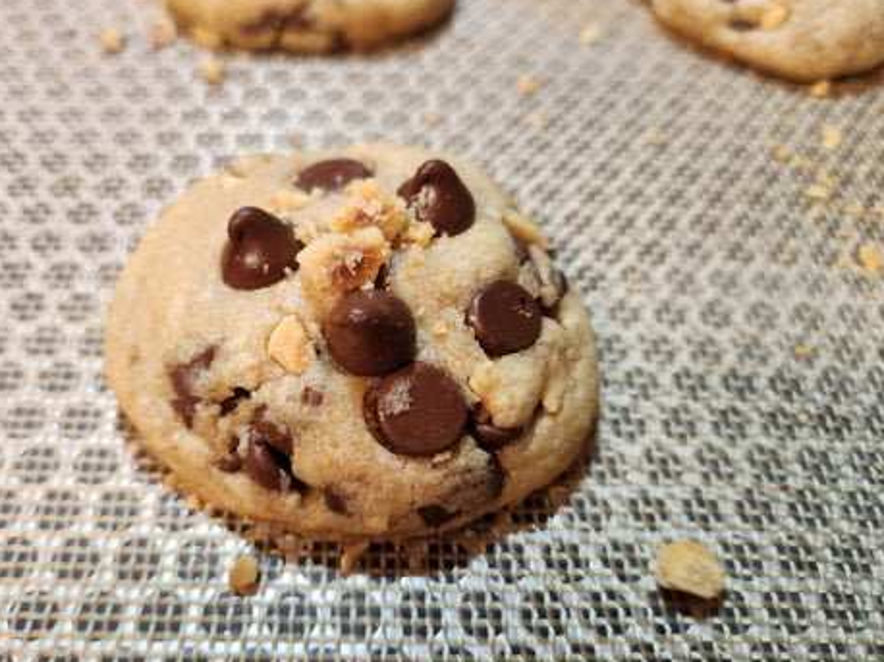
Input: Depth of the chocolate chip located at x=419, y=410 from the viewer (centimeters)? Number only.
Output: 10.7
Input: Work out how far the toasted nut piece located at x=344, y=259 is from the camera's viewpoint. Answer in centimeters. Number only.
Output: 10.6
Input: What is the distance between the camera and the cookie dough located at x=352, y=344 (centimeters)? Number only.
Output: 10.4
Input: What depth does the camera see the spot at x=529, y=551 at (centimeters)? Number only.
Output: 11.6
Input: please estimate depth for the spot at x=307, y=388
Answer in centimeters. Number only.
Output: 10.8
